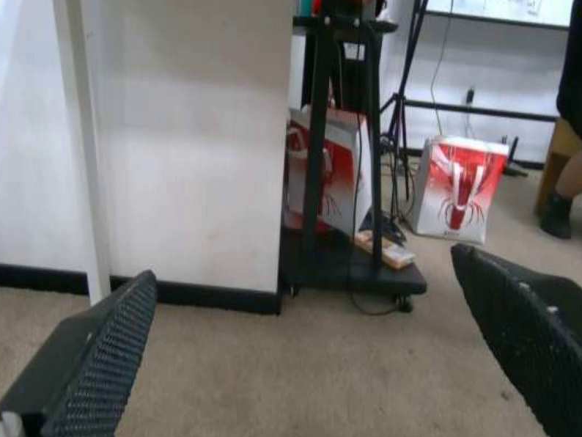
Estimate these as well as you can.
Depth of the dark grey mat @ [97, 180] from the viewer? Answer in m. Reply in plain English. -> I can't see the dark grey mat here.
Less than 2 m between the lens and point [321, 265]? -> yep
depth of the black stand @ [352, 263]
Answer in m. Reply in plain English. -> 1.040 m from the camera.
